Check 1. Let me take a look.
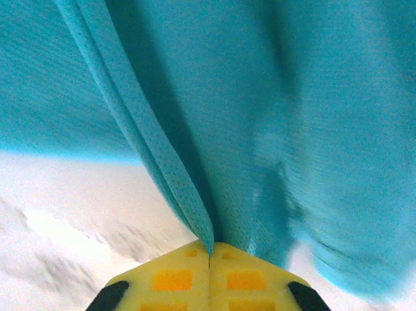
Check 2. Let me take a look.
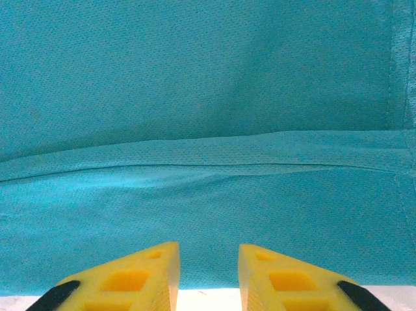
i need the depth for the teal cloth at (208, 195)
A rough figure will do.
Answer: About 151 mm from the camera.
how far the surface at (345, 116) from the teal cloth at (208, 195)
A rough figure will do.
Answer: Around 85 mm, point to point.
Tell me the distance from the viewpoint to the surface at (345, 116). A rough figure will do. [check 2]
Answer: 129 mm or so.
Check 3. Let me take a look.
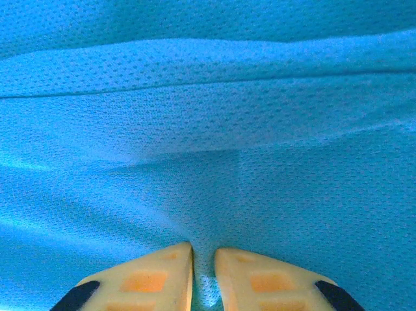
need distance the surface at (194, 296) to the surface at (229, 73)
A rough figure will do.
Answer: About 79 mm, straight-line.
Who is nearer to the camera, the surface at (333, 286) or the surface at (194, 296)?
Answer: The surface at (333, 286), by the look of it.
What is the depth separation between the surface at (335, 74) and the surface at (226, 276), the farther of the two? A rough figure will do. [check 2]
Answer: About 33 mm further away.
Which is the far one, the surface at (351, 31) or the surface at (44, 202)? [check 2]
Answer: The surface at (44, 202) is more distant.
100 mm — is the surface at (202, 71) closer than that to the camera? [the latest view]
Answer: Yes
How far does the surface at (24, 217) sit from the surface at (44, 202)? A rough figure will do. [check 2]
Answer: Around 23 mm.
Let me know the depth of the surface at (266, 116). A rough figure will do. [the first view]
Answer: Estimated at 98 mm.
